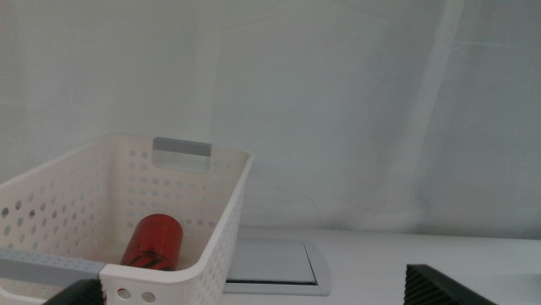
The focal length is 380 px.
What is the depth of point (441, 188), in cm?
60.5
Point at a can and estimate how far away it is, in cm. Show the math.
Pixel: (153, 241)
Opposite edges: (131, 237), (180, 247)
Span in the image = sqrt((180 - 131)**2 + (247 - 237)**2) = 50 px
Actual span ~ 5.3 cm
Depth = focal length * actual span / span in the image = 380 * 5.3 / 50 = 40.3 cm
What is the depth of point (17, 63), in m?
0.47
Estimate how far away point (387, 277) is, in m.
0.47
